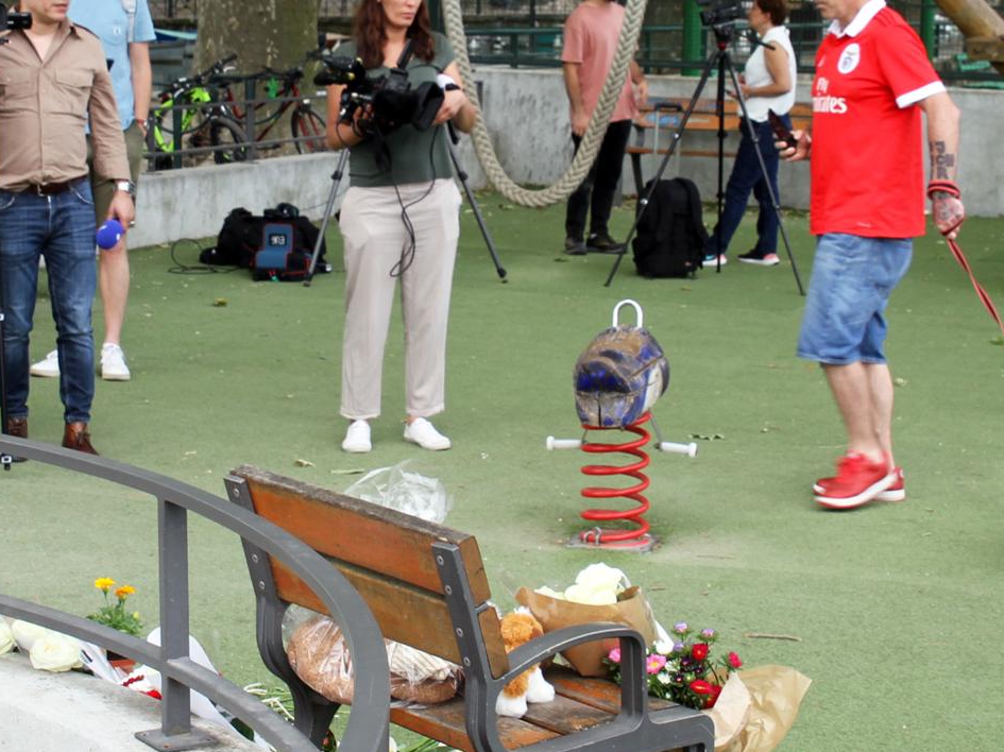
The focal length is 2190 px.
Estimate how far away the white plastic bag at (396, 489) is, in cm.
512.5
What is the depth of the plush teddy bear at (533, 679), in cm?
393.2
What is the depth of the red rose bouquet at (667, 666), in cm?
412.5
